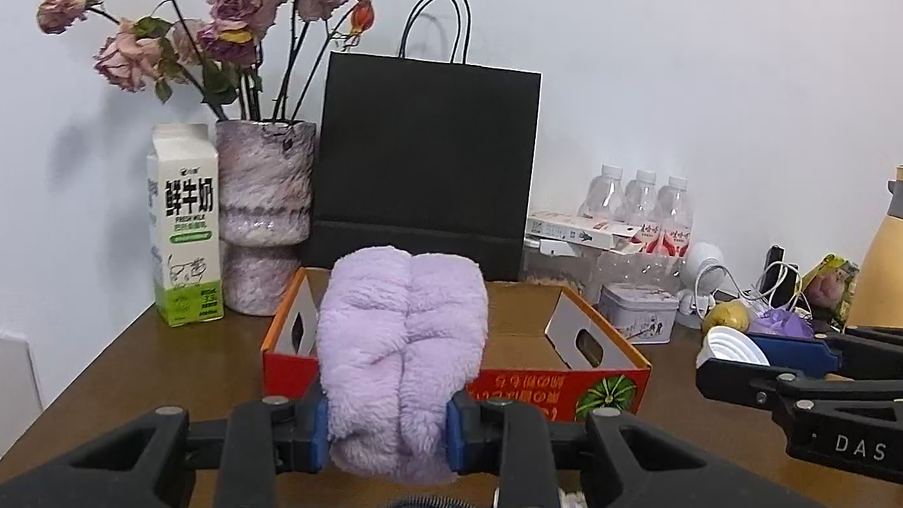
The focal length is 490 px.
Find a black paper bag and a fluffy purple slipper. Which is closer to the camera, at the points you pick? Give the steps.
Black paper bag: at (425, 163), depth ~ 56.1 cm
Fluffy purple slipper: at (402, 360), depth ~ 13.1 cm
Depths: 13.1 < 56.1
Closer: fluffy purple slipper
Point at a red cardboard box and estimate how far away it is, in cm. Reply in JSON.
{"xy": [562, 390], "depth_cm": 37.3}
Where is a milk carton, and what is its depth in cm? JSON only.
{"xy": [185, 232], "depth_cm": 52.4}
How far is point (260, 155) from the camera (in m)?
0.535
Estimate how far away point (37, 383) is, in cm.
75.2
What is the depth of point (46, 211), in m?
0.665
